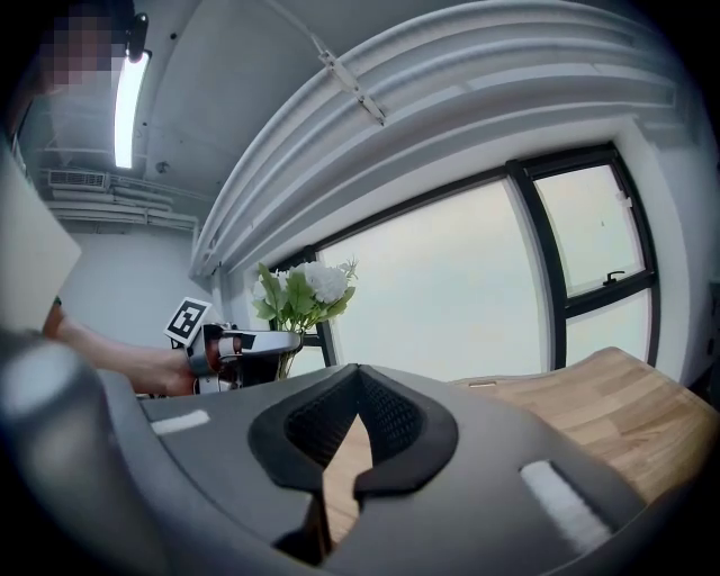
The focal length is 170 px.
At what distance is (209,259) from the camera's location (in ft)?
5.399

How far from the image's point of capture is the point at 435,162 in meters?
0.731

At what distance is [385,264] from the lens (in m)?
1.225

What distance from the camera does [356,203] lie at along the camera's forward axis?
998 millimetres

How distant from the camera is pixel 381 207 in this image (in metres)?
1.124

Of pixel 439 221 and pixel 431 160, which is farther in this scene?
pixel 439 221

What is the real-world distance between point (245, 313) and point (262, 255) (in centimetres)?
78.2

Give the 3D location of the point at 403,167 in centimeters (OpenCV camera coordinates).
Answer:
(23.1, -60.6, 79.3)

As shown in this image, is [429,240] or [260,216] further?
[260,216]

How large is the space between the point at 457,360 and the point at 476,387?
16.74 inches

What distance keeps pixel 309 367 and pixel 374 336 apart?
856mm

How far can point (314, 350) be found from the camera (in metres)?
1.566

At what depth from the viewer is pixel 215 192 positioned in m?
2.053

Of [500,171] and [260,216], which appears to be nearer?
[500,171]

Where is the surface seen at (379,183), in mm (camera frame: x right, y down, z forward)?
(109, -540, 870)

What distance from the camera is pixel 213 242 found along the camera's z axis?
147.9cm

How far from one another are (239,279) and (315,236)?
4.369 feet

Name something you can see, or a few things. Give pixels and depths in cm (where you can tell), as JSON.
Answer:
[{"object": "flowers", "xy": [300, 291], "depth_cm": 21.3}, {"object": "counter", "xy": [596, 394]}]
